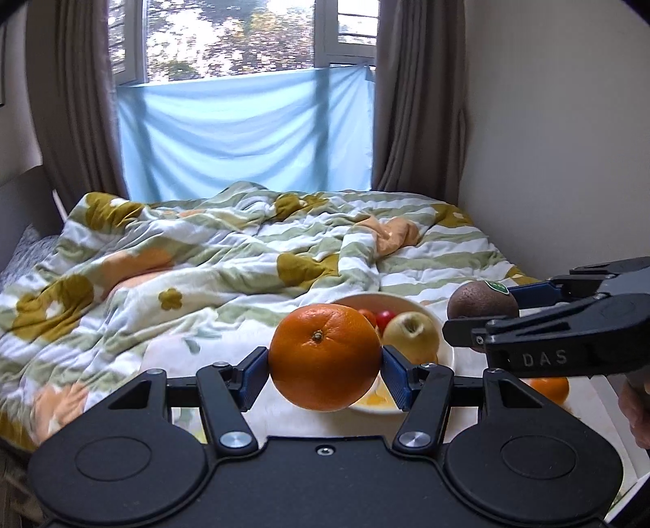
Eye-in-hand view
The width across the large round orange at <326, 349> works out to 5.1 centimeters.
